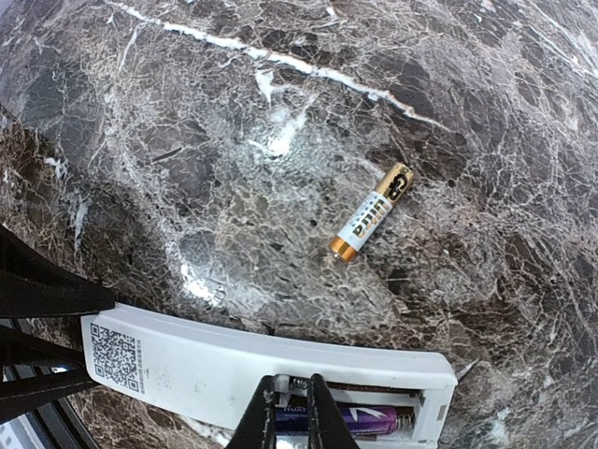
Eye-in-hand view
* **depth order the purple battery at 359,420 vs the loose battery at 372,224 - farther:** The loose battery
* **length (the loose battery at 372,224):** 4.3 centimetres
